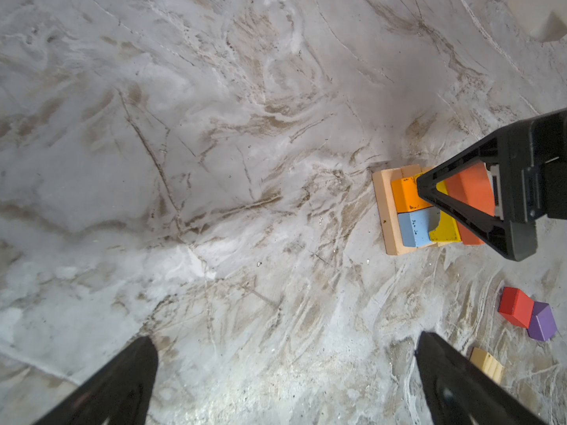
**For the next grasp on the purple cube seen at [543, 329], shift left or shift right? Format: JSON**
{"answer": "right"}

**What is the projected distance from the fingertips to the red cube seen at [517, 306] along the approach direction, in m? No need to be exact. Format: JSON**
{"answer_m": 0.15}

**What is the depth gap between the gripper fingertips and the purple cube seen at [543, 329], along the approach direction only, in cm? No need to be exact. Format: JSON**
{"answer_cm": 15}

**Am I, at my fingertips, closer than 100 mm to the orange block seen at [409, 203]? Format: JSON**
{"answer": false}

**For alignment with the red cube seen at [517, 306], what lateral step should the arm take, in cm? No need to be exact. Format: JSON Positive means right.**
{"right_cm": 25}

